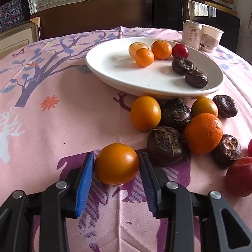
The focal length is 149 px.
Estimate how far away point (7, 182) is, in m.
0.123
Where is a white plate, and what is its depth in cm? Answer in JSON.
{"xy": [108, 68], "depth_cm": 25.9}
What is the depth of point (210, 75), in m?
0.230
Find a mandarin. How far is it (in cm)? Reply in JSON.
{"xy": [202, 133], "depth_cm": 12.3}
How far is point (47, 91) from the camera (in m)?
0.233
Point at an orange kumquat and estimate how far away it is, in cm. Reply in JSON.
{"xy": [116, 163], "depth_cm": 11.0}
